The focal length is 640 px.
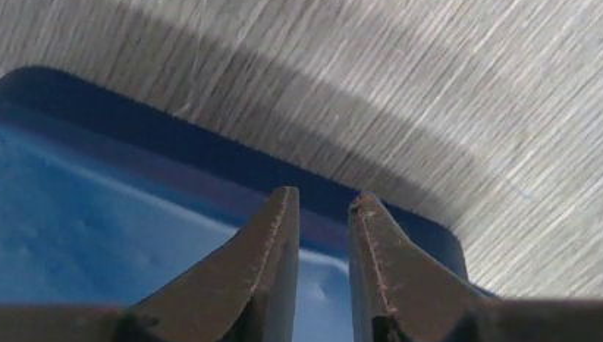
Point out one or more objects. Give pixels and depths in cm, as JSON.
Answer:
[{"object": "lid", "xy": [56, 210], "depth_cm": 14.8}]

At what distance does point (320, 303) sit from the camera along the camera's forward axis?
0.541 feet

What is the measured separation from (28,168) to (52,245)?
0.062 feet

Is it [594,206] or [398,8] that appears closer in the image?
[398,8]

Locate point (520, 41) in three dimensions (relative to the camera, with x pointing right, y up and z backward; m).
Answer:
(0.068, 0.040, -0.193)

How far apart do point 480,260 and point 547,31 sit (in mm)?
96

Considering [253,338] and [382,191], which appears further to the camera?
[382,191]

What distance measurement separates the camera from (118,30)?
20.3 centimetres

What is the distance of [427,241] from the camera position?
22.1cm

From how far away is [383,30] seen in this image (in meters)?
0.195

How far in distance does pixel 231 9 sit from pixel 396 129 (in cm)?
6.8

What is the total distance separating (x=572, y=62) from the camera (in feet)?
0.640

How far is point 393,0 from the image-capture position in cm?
18.9

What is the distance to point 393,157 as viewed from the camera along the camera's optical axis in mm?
222

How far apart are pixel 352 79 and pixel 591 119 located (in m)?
0.081

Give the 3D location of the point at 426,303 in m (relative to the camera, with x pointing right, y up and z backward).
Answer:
(0.016, -0.017, -0.083)

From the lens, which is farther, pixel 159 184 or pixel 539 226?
pixel 539 226

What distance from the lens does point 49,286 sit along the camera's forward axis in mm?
155
